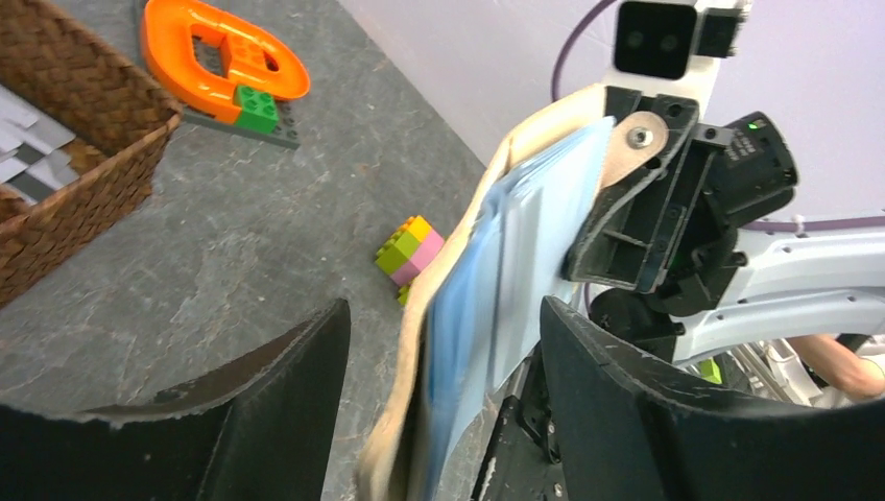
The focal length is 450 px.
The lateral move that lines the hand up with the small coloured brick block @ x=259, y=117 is 15.8 centimeters to the left.
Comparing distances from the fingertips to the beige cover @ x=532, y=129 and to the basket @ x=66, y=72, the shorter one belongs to the beige cover.
